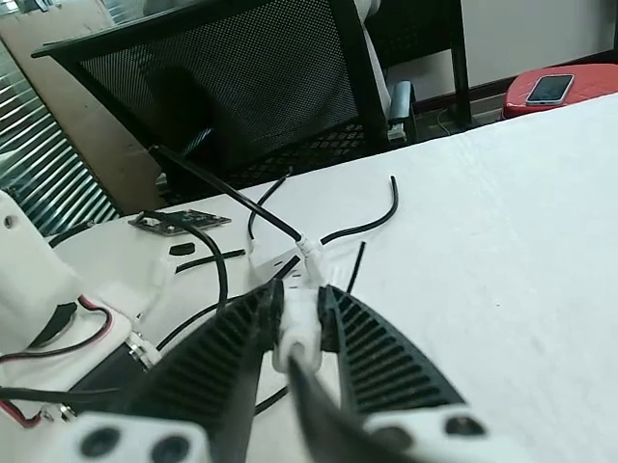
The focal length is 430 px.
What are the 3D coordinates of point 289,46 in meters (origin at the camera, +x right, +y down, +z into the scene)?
(-0.042, -0.256, 0.603)

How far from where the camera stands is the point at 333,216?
1.259 feet

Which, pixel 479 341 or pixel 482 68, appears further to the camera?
pixel 482 68

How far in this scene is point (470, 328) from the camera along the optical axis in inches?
10.01

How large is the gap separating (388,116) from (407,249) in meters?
0.44

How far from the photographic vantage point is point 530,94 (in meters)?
0.89

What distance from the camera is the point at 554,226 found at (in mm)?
298

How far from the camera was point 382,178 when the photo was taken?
408mm

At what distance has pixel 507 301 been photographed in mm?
262

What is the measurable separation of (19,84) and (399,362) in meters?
0.97

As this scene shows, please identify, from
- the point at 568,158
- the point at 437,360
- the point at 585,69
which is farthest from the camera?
the point at 585,69

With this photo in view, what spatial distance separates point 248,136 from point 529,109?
54.8 cm

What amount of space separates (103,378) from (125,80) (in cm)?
56.6

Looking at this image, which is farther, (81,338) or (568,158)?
(568,158)

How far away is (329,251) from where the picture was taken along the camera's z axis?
34.7 cm

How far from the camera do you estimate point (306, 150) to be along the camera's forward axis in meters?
0.72

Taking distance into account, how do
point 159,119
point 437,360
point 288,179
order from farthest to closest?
point 159,119 > point 288,179 > point 437,360

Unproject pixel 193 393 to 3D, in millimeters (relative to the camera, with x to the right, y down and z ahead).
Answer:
(-25, 32, 87)

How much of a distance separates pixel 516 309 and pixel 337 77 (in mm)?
477

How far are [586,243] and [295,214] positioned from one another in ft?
0.76

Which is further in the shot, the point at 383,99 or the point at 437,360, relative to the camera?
the point at 383,99

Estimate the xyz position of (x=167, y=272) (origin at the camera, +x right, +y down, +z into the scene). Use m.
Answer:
(-0.136, 0.036, 0.391)

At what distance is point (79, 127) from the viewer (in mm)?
923
